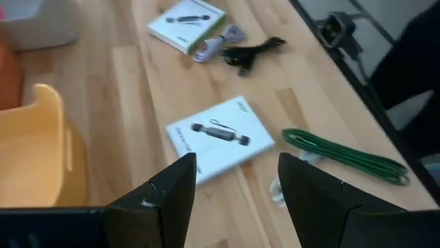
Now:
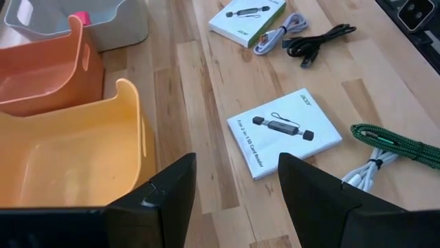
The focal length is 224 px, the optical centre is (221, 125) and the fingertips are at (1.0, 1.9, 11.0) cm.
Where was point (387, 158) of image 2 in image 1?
[312, 159]
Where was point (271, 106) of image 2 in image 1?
[209, 113]
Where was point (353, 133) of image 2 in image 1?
[283, 137]
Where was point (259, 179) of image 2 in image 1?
[199, 185]
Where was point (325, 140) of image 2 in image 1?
[259, 145]
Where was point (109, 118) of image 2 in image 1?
[27, 128]
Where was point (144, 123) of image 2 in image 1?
[70, 133]
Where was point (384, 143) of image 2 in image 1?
[309, 145]
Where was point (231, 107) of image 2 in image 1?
[170, 114]
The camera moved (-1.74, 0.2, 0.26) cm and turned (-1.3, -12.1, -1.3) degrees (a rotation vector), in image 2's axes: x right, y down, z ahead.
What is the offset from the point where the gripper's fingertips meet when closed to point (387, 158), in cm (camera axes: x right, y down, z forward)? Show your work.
Match in image 1: (312, 159)
Lens distortion: small, but there's too little parallax to triangulate reliably
Estimated depth ≈ 25.2 cm
Right of the camera ≈ 19.0 cm
Down from the camera ≈ 3.7 cm
From the fingertips = (right, down, depth) − fingertips = (19.0, 3.7, 25.2) − (1.0, 1.9, 11.0) = (18.0, 1.8, 14.2) cm
Between the fingers? no
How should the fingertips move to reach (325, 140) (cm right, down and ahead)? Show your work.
Match in image 1: (259, 145)
Lens distortion: small
With the camera's turn undone = (259, 145) rotated by (1.3, 12.1, 1.3) degrees = (310, 142)
Shift in x = 310 − 325 = -15 px
Pixels from centre = 310 − 221 = 89 px
Depth = (focal length × move right − pixels from centre × move ahead) / shift = (224 × (-1.74) − 89 × 0.26) / (-15) = (-389.76 − 23.14) / (-15) = -412.9 / (-15) = 27.5 cm
Right of the camera = (x − centre x) × depth / focal length = (325 − 221) × 27.5 / 224 = 12.8 cm
Down from the camera = (y − centre y) × depth / focal length = (140 − 125) × 27.5 / 224 = 1.8 cm
From the fingertips = (right, down, depth) − fingertips = (12.8, 1.8, 27.5) − (1.0, 1.9, 11.0) = (11.8, -0.1, 16.5) cm
Between the fingers? no
